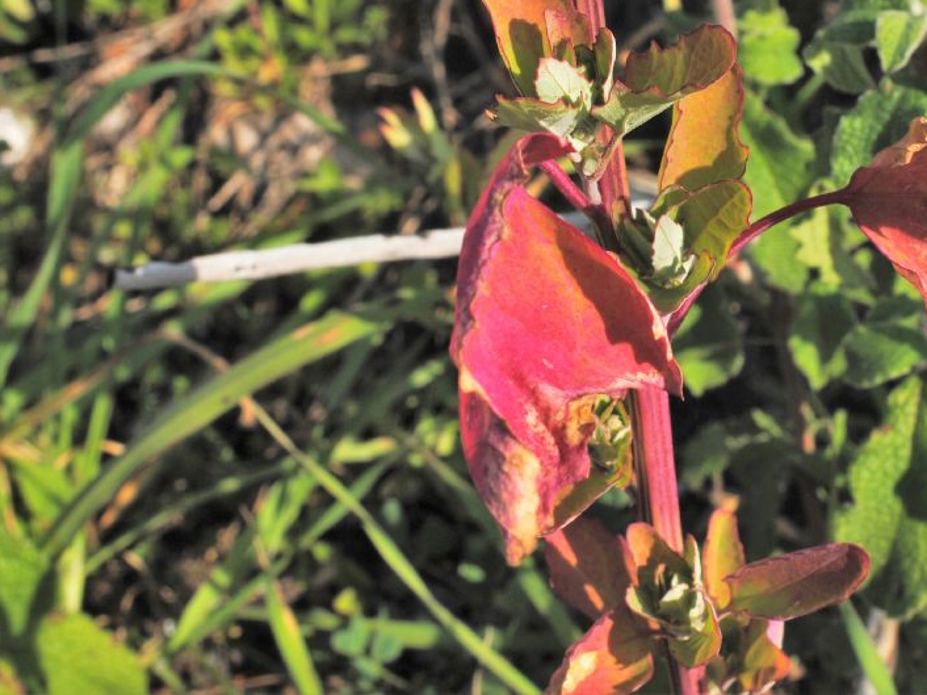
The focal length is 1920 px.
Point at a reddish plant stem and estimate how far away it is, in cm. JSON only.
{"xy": [754, 235], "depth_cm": 23.1}
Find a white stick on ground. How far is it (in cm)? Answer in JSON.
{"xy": [307, 258], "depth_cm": 34.8}
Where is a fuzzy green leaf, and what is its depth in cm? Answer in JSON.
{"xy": [905, 505], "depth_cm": 32.8}
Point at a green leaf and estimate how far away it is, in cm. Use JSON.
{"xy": [208, 410], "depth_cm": 35.5}
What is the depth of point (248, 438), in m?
0.44
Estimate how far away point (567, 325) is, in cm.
21.1
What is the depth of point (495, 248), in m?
0.20
